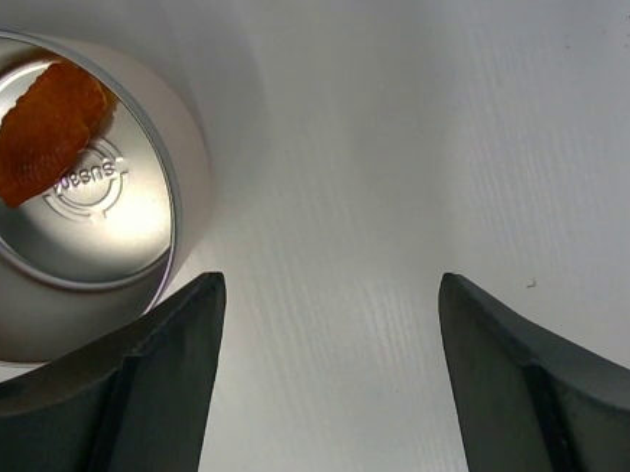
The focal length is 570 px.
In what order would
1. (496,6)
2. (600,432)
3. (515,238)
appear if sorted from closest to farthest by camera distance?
(600,432), (496,6), (515,238)

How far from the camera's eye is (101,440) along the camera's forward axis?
2.96 inches

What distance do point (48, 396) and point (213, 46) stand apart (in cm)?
18.8

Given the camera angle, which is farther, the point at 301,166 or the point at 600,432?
the point at 301,166

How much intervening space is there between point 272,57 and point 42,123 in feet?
0.318

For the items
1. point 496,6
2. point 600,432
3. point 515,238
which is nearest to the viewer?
point 600,432

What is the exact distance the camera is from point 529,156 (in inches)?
9.53

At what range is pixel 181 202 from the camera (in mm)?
216

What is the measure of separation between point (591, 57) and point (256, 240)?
16.4 cm

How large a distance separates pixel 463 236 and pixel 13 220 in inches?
7.99

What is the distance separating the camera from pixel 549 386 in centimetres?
7.8

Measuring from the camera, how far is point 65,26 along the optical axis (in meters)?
0.234

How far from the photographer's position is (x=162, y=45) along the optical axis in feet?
0.770

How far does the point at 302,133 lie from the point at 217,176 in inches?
1.67

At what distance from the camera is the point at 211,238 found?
258 mm

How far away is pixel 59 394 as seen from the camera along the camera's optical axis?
7.5 cm

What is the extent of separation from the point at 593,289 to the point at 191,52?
8.23 inches

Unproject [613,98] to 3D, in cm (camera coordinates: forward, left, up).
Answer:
(23.3, -12.7, 5.9)

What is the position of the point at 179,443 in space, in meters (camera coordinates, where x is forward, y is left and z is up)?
(0.110, 0.026, -0.040)

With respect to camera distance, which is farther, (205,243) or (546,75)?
(205,243)

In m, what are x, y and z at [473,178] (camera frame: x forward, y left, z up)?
(0.246, -0.070, 0.025)

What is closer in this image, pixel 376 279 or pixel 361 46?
pixel 361 46

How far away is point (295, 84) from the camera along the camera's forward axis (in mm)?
237
